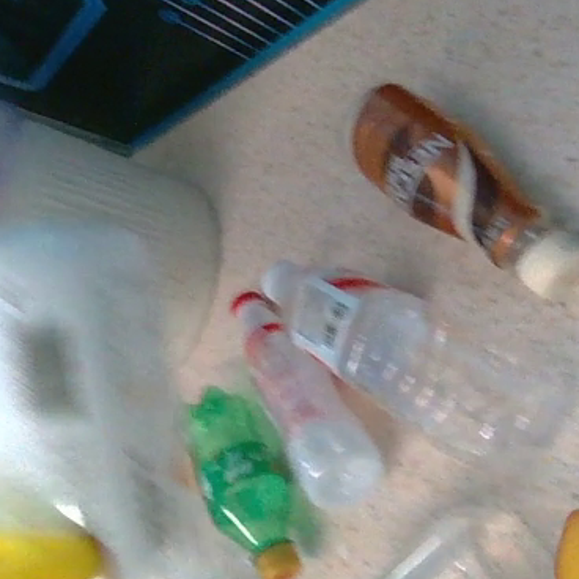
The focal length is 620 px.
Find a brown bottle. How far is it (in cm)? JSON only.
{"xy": [416, 153], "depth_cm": 34.0}
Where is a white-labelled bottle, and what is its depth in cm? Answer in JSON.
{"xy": [335, 458], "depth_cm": 35.6}
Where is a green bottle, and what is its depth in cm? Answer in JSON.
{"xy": [236, 450], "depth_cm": 45.1}
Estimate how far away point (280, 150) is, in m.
0.550
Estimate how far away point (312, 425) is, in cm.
37.4
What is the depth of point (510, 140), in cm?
35.8
